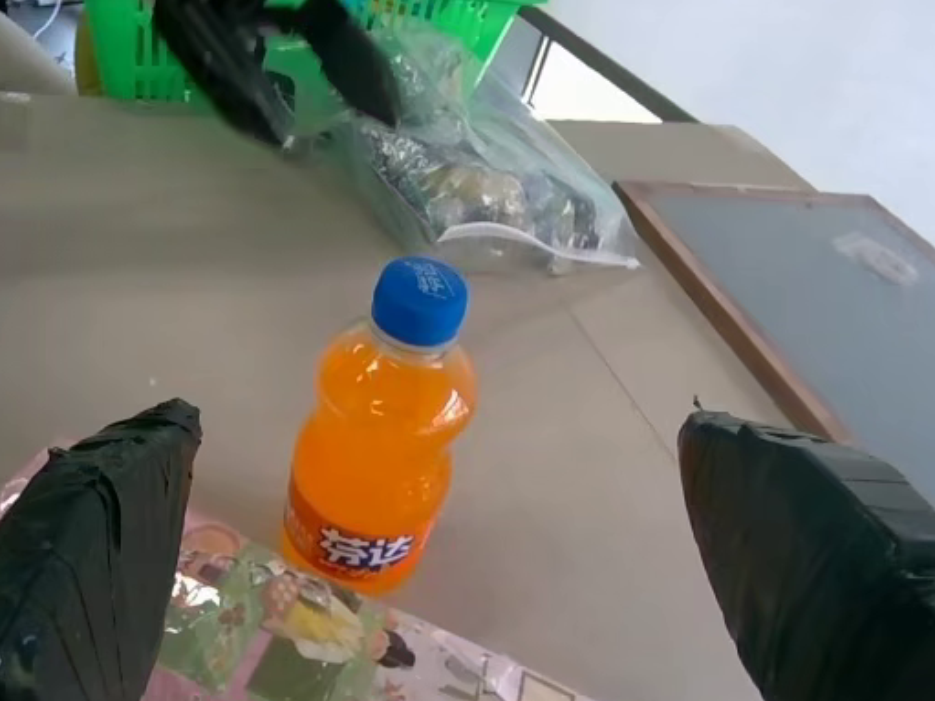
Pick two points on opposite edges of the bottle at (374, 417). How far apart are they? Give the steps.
Real size ~ 4.6 cm
Edge pixels: (318, 400), (450, 442)
Size in the image = sqrt((450 - 318)**2 + (442 - 400)**2) = 139 px
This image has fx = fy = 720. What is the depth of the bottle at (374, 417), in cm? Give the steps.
Distance from the camera = focal length * real size / size in the image = 720 * 4.6 / 139 = 23.8 cm
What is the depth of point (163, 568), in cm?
8.8
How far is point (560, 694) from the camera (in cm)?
24.1
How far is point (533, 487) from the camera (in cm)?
35.5
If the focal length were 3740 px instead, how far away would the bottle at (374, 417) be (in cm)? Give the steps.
Distance from the camera = focal length * real size / size in the image = 3740 * 4.6 / 139 = 123.8 cm
